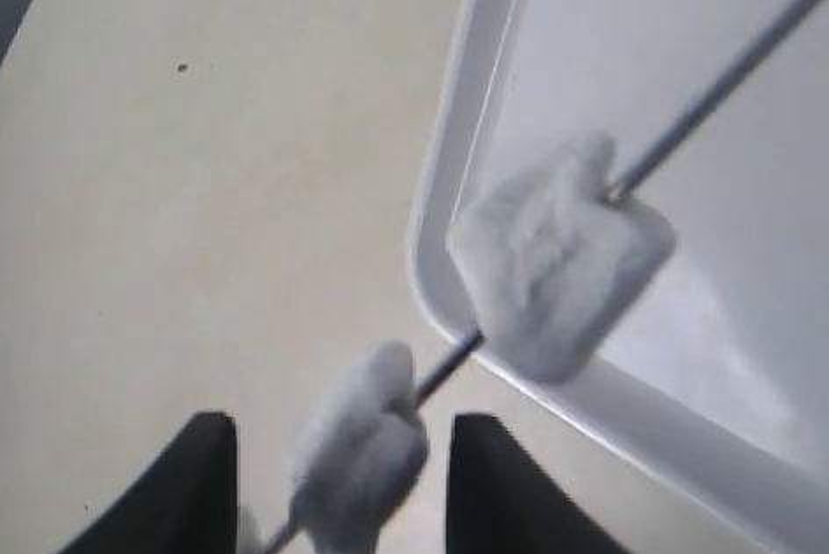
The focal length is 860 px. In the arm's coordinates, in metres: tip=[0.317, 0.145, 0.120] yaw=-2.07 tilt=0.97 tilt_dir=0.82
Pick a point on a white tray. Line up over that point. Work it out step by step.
White tray: pixel (756, 379)
Where the gripper would land: (822, 342)
Gap right in the picture ~ -0.014 m
Gap up in the picture ~ -0.012 m
Picture right, in the arm's axes = (cos(yaw), sin(yaw)) = (cos(-2.07), sin(-2.07)) = (-0.479, -0.878)
Picture up, in the arm's axes = (-sin(yaw), cos(yaw)) = (0.878, -0.479)
Move = gap right * picture right + gap up * picture up = -0.014 * (-0.479, -0.878) + (-0.012) * (0.878, -0.479) = (-0.004, 0.018) m
Target = tip + move = (0.317, 0.145) + (-0.004, 0.018) = (0.313, 0.163) m
Distance to move = sqrt((-0.004)**2 + 0.018**2) = 0.018 m
Lined up before moving (within 0.02 m)? 0.018 < 0.02, so yes
